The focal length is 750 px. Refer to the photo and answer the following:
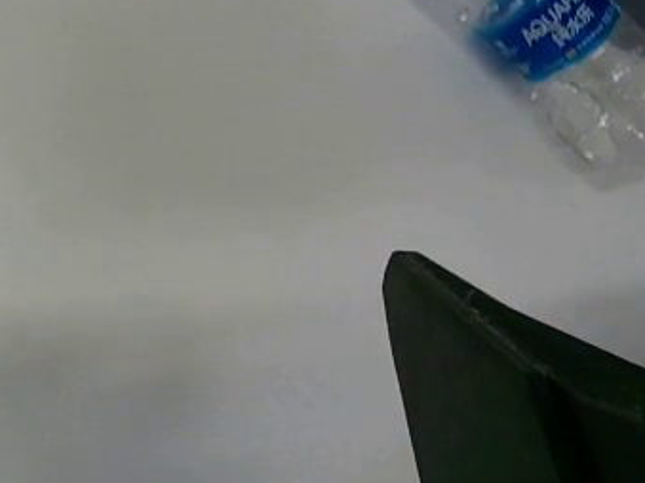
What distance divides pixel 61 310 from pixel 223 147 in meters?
0.106

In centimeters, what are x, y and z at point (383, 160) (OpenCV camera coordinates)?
(3.0, -4.2, 38.9)

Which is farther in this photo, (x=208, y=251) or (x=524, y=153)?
(x=524, y=153)

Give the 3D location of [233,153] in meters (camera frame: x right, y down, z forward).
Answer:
(-0.042, -0.042, 0.349)

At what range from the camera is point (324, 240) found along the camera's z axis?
0.368 m

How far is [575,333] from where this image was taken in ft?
1.430

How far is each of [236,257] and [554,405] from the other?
0.269 metres

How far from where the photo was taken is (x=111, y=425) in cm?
31.0

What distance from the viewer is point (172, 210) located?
332 mm

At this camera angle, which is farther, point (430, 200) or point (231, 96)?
point (430, 200)

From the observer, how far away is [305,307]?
0.359 meters

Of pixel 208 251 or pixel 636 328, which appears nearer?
pixel 208 251

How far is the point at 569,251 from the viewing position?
1.445 feet

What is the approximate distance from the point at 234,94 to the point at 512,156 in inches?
6.53

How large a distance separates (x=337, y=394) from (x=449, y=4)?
0.220 meters

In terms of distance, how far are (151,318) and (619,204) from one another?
0.944 ft

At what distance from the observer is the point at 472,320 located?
0.108 meters

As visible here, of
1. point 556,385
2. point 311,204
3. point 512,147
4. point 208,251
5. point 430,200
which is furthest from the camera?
point 512,147

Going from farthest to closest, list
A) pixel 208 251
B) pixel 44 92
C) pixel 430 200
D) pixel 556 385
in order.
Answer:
pixel 430 200 → pixel 208 251 → pixel 44 92 → pixel 556 385

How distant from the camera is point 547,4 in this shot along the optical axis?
14.94 inches

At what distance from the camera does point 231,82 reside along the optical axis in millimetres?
352

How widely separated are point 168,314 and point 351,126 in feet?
0.440

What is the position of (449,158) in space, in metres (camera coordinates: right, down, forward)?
(0.066, -0.045, 0.409)
